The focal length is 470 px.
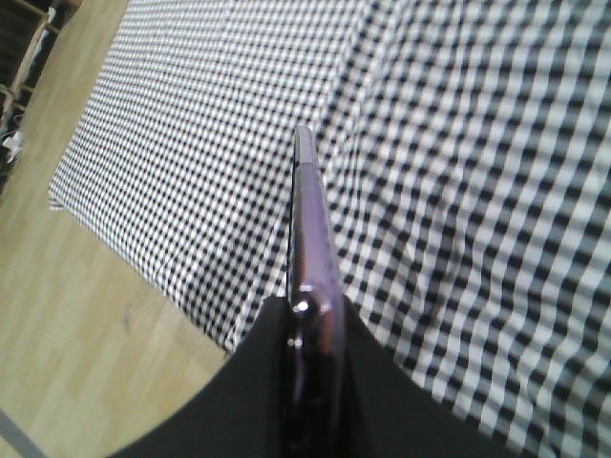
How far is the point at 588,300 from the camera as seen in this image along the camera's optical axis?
322mm

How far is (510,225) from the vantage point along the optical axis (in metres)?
0.365

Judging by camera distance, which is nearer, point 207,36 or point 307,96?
point 307,96

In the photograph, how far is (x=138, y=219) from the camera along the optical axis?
2.903ft

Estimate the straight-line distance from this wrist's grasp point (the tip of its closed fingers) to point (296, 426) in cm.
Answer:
2.7

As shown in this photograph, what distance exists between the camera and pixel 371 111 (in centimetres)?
48.2

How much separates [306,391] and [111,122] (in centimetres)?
111.1

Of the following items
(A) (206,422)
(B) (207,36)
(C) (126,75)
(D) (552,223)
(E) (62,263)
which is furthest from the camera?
(E) (62,263)

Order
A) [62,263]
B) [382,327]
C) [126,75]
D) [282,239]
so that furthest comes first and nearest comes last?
1. [62,263]
2. [126,75]
3. [282,239]
4. [382,327]

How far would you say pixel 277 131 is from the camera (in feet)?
2.284

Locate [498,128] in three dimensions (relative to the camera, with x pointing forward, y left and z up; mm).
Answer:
(384, -155, 71)

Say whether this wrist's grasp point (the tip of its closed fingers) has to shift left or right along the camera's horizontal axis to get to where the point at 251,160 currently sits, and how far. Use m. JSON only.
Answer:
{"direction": "left", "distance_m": 0.084}

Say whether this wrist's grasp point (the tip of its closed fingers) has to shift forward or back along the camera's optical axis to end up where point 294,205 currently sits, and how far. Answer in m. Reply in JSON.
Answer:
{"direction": "forward", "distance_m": 0.025}

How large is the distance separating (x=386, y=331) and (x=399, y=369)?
33.1cm

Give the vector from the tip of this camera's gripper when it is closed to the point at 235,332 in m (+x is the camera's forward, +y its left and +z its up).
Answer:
(0.518, 0.097, -0.128)

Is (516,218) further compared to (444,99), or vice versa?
(444,99)

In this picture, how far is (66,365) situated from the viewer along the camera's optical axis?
1985 mm

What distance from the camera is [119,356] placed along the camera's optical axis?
5.744 ft

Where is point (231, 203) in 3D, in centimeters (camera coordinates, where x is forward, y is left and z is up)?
(71.8, 11.5, 1.8)

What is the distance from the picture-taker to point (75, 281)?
7.086 ft

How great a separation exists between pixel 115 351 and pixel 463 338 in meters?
1.680

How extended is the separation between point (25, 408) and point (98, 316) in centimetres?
62.1

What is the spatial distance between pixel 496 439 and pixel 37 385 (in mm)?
2276

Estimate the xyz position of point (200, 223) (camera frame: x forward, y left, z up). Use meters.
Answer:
(0.758, 0.172, -0.013)

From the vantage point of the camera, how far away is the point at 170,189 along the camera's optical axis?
0.845m

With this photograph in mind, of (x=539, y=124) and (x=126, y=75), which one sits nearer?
(x=539, y=124)

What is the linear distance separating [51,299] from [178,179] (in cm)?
180.1
